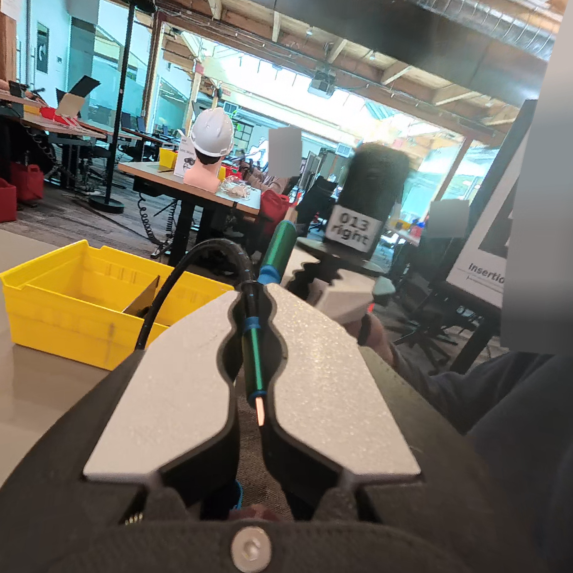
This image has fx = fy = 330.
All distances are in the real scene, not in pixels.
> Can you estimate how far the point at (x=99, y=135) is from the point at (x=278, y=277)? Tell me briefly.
Around 4.344 meters, point to point.
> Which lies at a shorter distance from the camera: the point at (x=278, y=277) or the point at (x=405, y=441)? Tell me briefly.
The point at (x=405, y=441), it seems.
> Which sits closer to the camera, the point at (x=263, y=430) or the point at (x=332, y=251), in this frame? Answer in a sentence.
It's the point at (x=263, y=430).
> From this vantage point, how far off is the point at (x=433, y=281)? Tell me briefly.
Maybe 0.655 meters.
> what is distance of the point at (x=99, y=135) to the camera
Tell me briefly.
About 3.622 meters from the camera.
